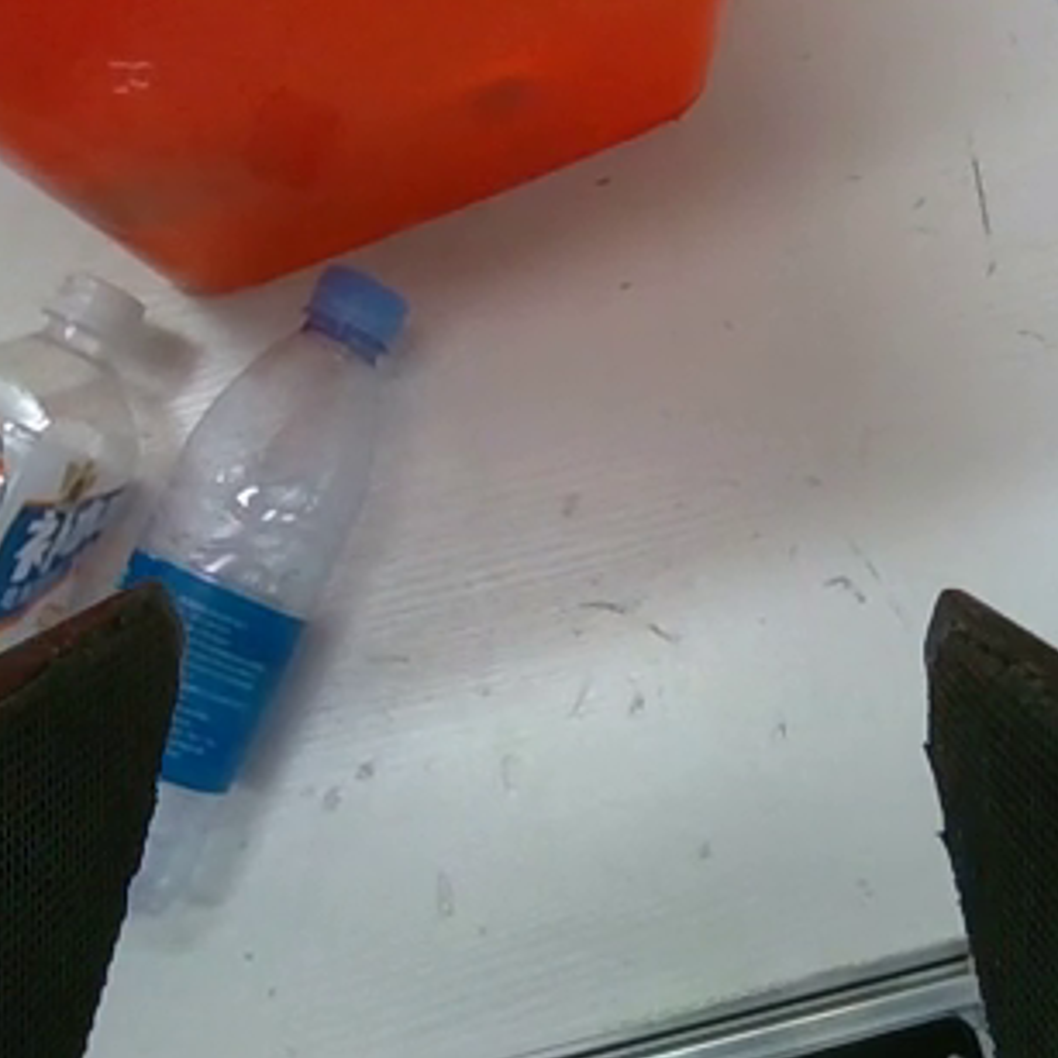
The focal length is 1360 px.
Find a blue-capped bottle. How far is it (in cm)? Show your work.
Pixel: (270, 484)
Edge pixels: (140, 548), (311, 613)
Span in the image = √((311 - 140)² + (613 - 548)²) = 183 px
Real span ≈ 6.0 cm
Distance = focal length · real span / span in the image = 1360 · 6.0 / 183 = 44.6 cm
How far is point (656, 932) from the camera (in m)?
0.47
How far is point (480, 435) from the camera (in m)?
0.50
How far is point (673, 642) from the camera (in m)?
0.48
